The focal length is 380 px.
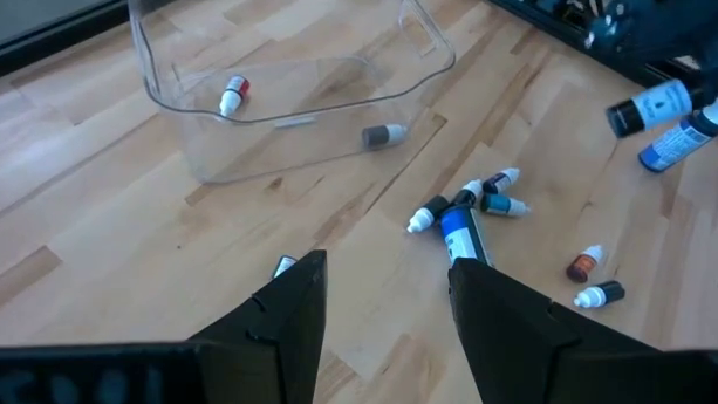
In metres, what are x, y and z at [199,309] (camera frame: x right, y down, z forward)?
(-0.123, 0.083, 0.290)

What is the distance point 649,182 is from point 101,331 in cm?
57.5

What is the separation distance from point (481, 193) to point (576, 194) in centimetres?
12.2

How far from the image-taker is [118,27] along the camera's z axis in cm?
42.8

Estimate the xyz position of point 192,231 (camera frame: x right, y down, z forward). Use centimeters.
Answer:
(-14.2, 2.5, 32.1)

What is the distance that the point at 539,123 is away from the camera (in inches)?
18.45

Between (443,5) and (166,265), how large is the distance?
520 mm

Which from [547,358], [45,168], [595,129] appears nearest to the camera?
[547,358]

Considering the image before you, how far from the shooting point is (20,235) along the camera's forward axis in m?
0.294

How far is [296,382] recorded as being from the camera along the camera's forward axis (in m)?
0.071

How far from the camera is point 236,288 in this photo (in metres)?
0.303

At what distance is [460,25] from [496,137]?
211mm

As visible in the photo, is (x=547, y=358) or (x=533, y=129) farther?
(x=533, y=129)

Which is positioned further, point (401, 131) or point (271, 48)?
point (271, 48)

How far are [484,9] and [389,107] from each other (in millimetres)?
284

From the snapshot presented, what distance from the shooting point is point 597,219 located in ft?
1.330

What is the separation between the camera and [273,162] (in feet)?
1.215

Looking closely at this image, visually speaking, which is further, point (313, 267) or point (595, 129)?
point (595, 129)

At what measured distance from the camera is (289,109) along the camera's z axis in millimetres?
409

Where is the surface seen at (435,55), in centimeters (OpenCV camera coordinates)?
(10.0, -19.3, 50.0)

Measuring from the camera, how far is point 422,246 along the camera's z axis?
35.2 centimetres

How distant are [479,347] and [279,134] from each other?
33.8 centimetres

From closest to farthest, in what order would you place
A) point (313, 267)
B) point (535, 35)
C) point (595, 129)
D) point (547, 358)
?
1. point (547, 358)
2. point (313, 267)
3. point (595, 129)
4. point (535, 35)
